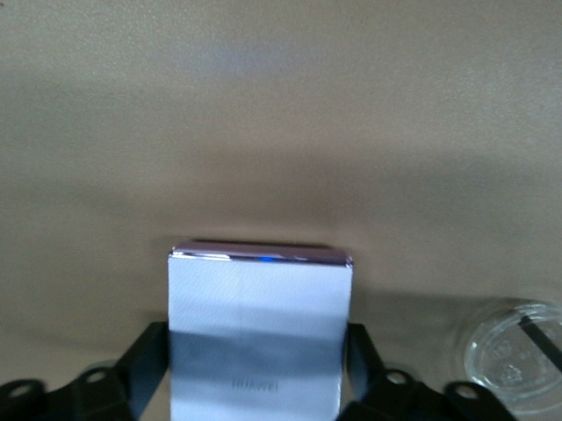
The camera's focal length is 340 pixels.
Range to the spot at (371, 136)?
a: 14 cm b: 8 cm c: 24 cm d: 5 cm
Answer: a
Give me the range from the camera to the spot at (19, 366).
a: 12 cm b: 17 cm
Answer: b
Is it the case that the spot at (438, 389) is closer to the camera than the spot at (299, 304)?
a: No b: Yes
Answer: a
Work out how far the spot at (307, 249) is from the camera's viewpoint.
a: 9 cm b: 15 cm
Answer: b
